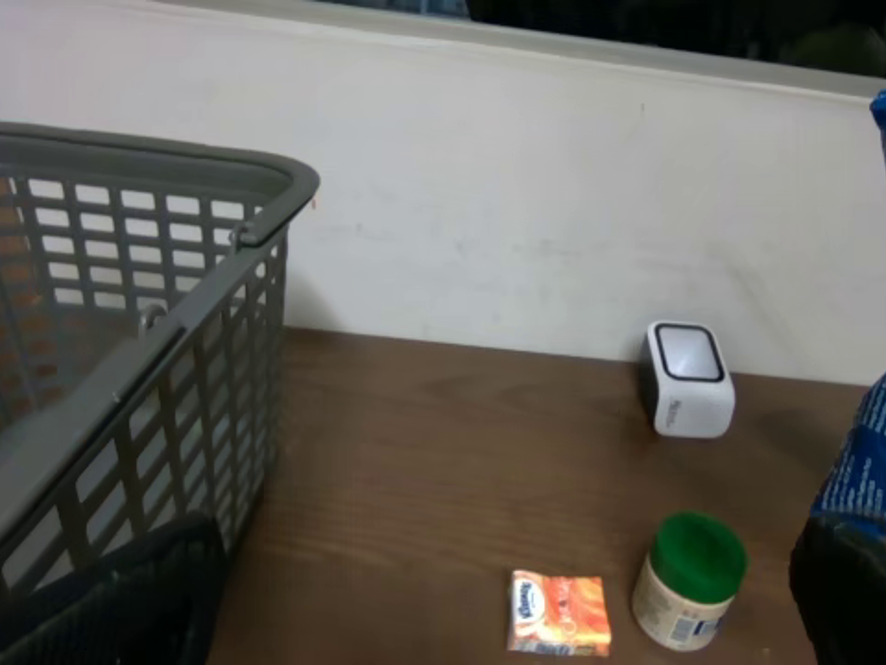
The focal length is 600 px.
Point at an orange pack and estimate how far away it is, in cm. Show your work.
Location: (560, 608)
Edge pixels: (512, 612), (607, 615)
Size in pixels = √((607 − 512)² + (615 − 612)²) = 95 px
Actual size ≈ 7.0 cm
Depth = focal length × actual size / size in pixels = 600 × 7.0 / 95 = 44.2 cm
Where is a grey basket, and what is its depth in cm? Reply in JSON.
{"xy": [100, 239], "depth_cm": 47.8}
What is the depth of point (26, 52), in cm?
61.2
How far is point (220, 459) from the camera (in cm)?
37.3
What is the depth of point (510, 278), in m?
0.736
